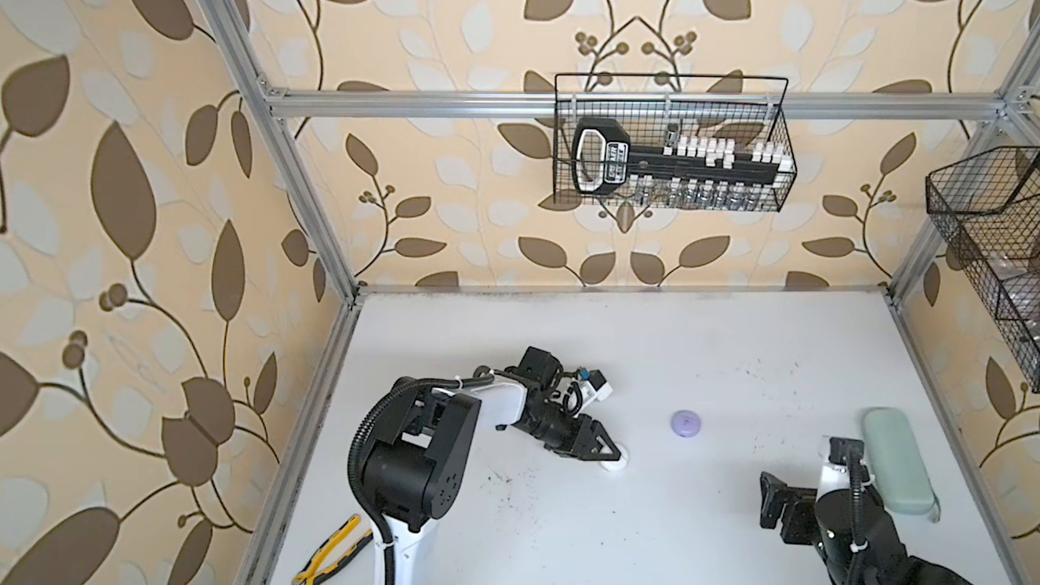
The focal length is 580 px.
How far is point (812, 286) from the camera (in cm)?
124.9
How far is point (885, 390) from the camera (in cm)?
107.0
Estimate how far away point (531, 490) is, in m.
0.945
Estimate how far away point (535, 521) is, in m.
0.915
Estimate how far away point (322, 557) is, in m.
0.871
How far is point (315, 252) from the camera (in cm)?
115.6
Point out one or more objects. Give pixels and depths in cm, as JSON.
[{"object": "purple earbud charging case", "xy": [685, 423], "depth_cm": 100.0}]
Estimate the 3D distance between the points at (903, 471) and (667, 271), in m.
0.579
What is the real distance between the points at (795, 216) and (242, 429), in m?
1.043
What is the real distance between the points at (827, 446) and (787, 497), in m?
0.079
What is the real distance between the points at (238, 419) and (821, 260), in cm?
111.2
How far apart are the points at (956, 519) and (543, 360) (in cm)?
68.9
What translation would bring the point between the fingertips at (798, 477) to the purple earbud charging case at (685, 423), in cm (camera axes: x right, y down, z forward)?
-11.8, -4.6, 20.9
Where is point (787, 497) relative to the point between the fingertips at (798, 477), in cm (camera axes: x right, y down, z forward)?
-4.4, 0.6, -8.4
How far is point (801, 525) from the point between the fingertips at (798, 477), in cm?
10.3
